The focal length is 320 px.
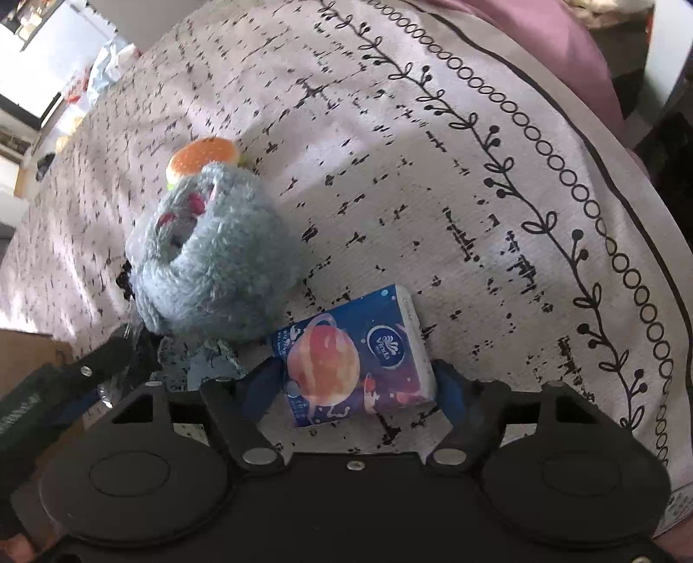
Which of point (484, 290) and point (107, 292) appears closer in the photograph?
point (484, 290)

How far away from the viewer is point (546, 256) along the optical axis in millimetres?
129

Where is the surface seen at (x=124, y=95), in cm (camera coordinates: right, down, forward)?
(-30.3, -24.9, 28.5)

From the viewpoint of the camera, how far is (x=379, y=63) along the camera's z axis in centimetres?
18.3

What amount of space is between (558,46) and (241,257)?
27.8 centimetres

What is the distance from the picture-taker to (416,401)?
0.108 meters

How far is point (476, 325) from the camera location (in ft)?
0.461

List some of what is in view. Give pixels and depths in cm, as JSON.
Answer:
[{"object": "burger toy", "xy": [203, 155], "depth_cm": 18.3}, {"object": "blue tissue pack", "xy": [354, 357], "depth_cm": 11.8}, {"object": "plush toy", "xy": [212, 260], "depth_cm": 12.1}]

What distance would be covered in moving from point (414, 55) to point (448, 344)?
182mm

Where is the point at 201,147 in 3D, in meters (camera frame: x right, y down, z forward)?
(-0.104, -0.093, 0.186)

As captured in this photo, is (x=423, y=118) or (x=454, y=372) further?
(x=423, y=118)

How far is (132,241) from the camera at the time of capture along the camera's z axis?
0.182m

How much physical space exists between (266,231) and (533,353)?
0.434ft

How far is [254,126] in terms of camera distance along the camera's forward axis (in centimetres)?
20.2

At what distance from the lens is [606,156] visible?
0.131 meters

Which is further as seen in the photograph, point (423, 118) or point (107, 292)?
point (107, 292)

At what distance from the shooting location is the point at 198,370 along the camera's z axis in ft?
0.488

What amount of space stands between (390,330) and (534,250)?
77 mm
